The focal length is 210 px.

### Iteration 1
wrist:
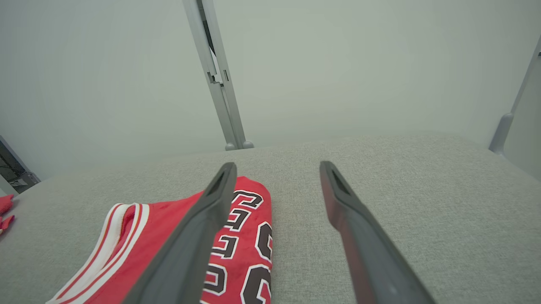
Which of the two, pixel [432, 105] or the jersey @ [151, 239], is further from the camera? pixel [432, 105]
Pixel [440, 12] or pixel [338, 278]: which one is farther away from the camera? pixel [440, 12]
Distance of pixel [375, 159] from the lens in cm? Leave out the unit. 36.7

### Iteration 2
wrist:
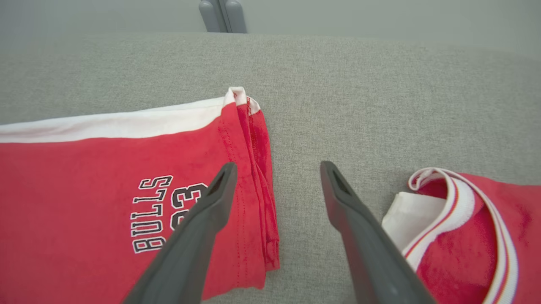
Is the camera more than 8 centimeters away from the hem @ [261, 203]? Yep.
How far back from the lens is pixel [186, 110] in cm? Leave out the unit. 18.9

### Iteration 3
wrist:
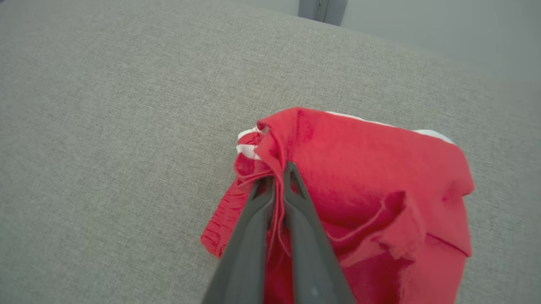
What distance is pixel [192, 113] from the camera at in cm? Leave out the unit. 19.7
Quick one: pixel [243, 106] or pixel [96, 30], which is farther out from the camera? pixel [96, 30]
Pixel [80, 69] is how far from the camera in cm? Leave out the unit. 22.2
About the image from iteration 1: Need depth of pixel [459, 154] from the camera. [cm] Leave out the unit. 35.2
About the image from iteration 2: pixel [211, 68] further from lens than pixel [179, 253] Yep.
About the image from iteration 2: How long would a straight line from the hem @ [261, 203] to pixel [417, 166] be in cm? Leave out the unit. 14.3
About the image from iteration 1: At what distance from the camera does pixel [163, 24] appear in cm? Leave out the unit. 61.0
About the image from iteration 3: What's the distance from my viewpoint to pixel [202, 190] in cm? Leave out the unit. 17.3
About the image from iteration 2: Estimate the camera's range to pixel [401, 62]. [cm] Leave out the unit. 24.0
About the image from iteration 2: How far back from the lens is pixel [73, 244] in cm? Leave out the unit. 15.8
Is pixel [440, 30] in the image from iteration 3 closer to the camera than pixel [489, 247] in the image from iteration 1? Nope.
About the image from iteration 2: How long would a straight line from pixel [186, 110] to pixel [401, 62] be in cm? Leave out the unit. 24.5
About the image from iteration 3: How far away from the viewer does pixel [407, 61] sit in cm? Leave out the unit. 22.6
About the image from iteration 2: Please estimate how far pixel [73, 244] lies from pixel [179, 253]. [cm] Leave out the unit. 16.5
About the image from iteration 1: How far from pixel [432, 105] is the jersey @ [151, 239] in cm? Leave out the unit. 86.5
